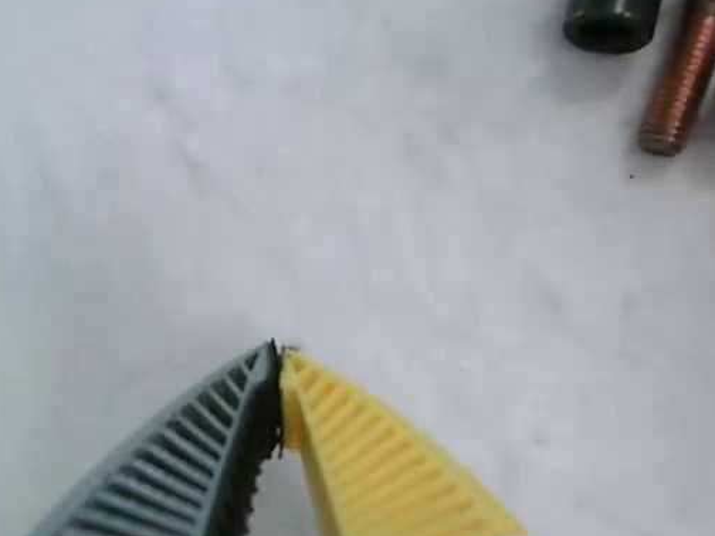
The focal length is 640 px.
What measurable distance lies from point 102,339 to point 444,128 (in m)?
0.105

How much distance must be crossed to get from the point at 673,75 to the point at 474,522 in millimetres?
99

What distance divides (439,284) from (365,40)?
0.211 feet

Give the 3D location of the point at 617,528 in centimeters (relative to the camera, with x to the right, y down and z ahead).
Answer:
(5.0, 5.1, 12.8)

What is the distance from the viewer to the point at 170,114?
174 mm

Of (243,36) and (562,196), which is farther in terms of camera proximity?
(243,36)

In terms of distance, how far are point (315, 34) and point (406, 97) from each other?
0.101ft

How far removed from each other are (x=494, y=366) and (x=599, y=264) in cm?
3.1

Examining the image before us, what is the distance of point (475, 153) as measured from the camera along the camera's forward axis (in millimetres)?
148

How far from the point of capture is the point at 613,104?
0.462ft

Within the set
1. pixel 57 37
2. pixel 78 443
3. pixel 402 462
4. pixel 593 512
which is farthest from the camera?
pixel 57 37

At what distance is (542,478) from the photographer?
134mm

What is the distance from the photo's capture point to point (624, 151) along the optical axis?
5.47 inches

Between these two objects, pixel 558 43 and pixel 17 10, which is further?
pixel 17 10

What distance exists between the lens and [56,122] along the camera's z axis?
0.185 meters

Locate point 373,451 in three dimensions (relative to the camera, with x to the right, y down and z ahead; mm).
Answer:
(2, 28, 97)

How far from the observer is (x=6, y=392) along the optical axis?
0.176 metres

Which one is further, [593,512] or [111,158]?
[111,158]

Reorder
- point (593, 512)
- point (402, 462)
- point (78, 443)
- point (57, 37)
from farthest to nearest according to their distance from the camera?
point (57, 37) → point (78, 443) → point (593, 512) → point (402, 462)

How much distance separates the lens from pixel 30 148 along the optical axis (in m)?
0.186

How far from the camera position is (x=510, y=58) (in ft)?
0.488

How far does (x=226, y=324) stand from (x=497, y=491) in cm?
7.4

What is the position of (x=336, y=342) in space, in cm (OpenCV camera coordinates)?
(-0.5, 1.8, 15.1)
